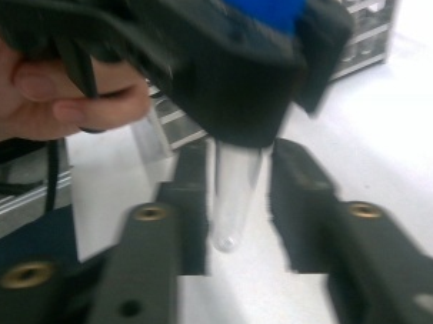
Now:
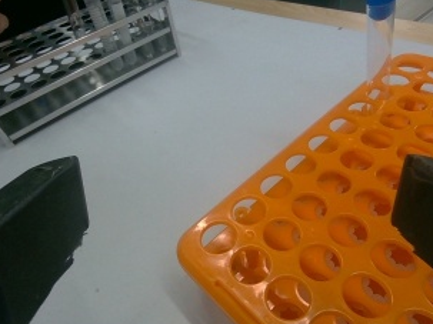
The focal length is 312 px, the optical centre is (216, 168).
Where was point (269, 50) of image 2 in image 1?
out of view
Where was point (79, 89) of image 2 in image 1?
hidden
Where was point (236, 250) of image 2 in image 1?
out of view
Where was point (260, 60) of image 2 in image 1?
out of view
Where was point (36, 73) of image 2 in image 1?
hidden
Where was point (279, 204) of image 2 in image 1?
out of view
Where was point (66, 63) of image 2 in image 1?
hidden
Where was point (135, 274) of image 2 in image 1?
out of view
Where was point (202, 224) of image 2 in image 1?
out of view
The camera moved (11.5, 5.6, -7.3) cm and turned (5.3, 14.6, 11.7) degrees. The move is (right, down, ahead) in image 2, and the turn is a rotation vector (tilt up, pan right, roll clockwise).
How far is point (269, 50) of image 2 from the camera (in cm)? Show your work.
In image 1: out of view, so can't triangulate
Depth ≈ 39.8 cm
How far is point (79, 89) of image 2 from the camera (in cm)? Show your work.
In image 1: hidden, so can't triangulate
Depth ≈ 36.6 cm
